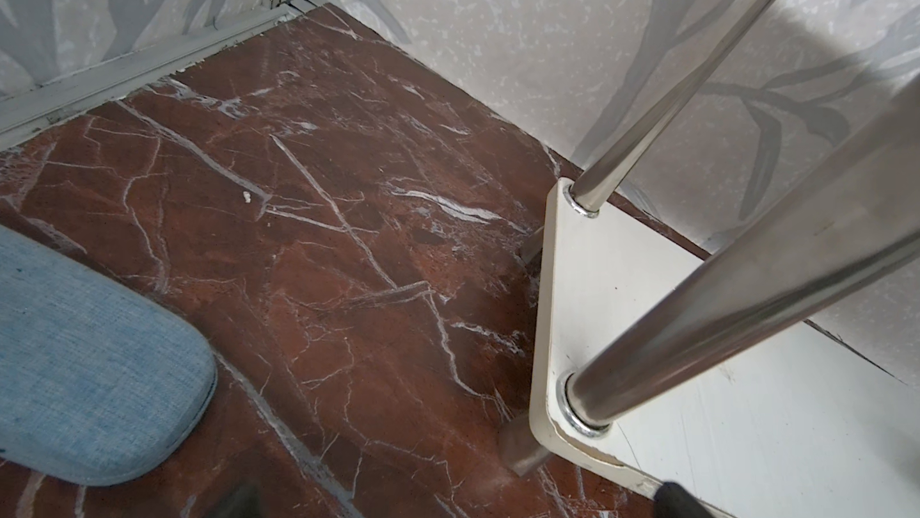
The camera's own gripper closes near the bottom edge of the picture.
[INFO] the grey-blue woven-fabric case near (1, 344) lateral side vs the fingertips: Left.
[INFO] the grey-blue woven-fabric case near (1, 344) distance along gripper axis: 2.3 in.
